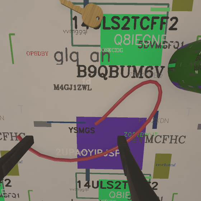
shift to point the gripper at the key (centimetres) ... right by 0.8 and up by 11.9
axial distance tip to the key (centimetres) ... 5.5
